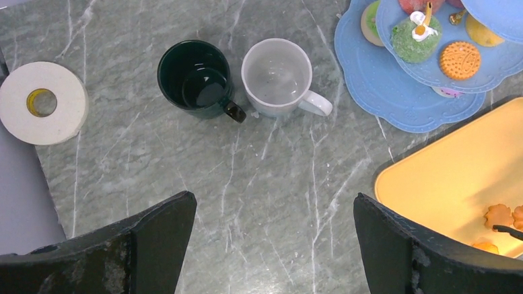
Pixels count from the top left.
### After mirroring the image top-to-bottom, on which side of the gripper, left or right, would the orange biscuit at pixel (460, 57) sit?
right

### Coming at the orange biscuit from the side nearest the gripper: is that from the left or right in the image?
left

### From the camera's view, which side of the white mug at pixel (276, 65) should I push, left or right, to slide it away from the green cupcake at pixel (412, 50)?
right

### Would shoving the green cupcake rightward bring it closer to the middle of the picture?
no

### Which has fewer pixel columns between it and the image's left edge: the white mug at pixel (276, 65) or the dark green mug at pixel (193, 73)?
the dark green mug

